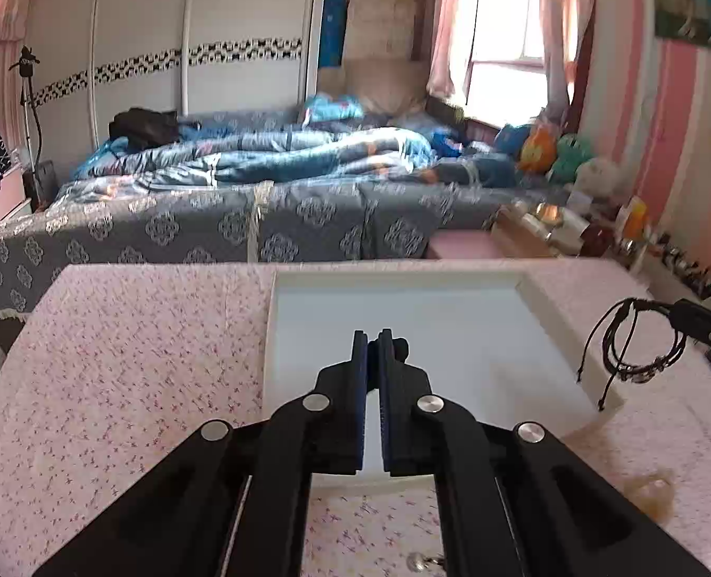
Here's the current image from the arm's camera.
> Q: distance between the surface at column 123, row 113 and the surface at column 574, row 295 (centimetres)?
256 centimeters.
> Camera-to-surface at column 571, row 348 range (centimetres)?
32 centimeters.
> Between the surface at column 188, row 51 and the surface at column 279, row 52, how far is it (centimetres)?
75 centimeters.
> How far is the surface at column 279, row 52 from me, looking through this camera (centimetres)?
192 centimeters.
